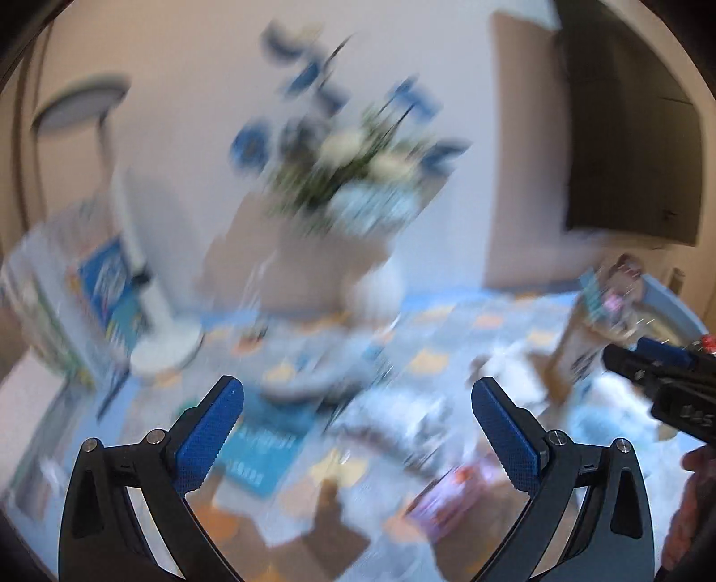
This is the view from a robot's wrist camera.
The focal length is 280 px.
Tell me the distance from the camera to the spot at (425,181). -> 39.1 centimetres
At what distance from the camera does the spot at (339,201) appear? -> 29.6 centimetres
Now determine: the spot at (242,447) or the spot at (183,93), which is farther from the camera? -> The spot at (183,93)
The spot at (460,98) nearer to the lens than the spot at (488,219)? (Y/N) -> Y
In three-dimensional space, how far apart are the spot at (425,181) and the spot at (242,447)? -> 43.1 centimetres
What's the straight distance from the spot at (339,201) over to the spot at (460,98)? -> 26.8 centimetres
